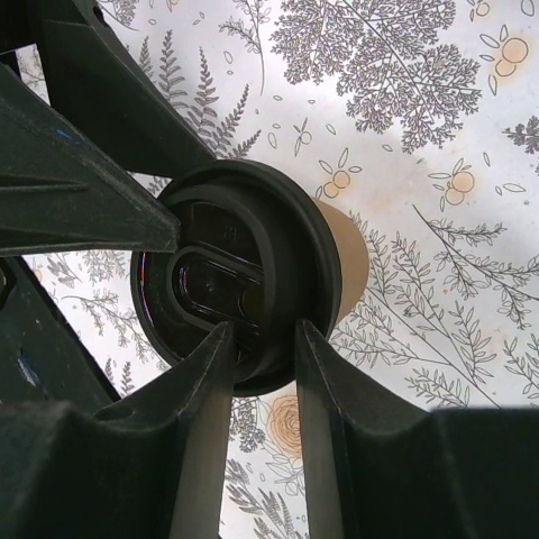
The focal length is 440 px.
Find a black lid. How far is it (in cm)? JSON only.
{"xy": [255, 261], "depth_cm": 14.5}
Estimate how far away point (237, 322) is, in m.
0.148
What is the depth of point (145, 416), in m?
0.071
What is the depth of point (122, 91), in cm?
18.6
